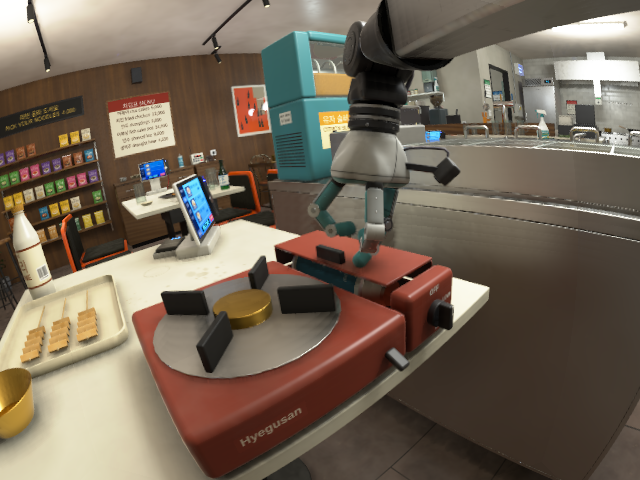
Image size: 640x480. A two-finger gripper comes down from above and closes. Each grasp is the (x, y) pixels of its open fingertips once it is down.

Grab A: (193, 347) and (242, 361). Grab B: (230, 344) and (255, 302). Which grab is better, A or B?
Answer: A

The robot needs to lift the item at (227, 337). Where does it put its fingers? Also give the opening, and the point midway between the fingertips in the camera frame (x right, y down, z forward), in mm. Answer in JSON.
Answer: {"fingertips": [[195, 350], [243, 349]], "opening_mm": 50, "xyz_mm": [-94, 103, 285]}

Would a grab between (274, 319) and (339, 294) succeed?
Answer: No

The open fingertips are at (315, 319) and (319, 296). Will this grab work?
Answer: Yes

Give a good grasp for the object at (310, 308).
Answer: [[272, 309], [345, 303]]

